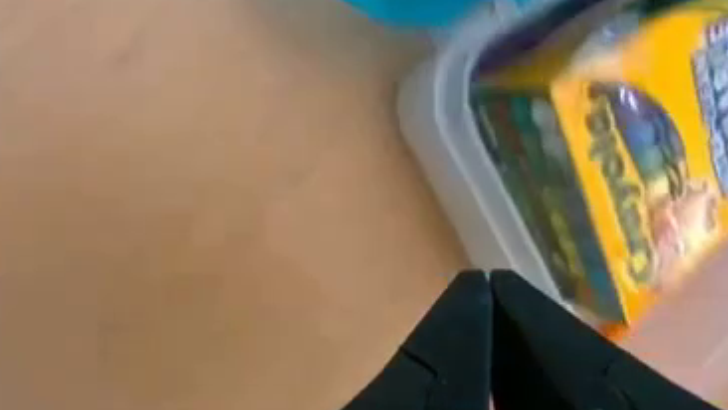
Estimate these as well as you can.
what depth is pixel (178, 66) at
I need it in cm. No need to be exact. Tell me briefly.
Relative to the camera, pixel (178, 66) sits at a depth of 15 centimetres.

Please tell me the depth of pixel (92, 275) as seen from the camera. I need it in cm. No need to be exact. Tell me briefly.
Pixel (92, 275) lies at roughly 14 centimetres from the camera.

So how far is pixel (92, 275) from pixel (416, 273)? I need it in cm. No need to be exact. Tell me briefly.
Straight-line distance, pixel (92, 275) to pixel (416, 273): 8 centimetres.

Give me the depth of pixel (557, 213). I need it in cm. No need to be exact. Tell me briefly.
The distance between the lens and pixel (557, 213) is 16 centimetres.

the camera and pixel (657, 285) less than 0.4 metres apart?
Yes.

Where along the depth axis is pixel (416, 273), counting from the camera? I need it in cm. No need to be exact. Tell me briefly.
The camera sees pixel (416, 273) at a depth of 18 centimetres.

